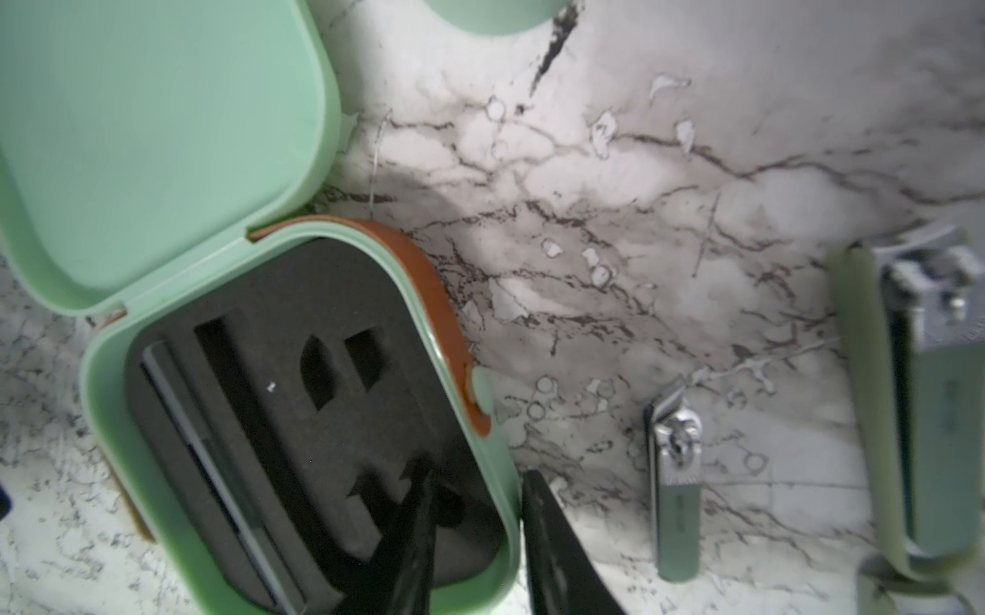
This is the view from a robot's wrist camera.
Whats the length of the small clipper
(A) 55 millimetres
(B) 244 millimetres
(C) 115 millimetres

A

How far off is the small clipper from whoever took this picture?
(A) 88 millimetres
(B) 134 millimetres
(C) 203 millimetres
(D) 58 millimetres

A

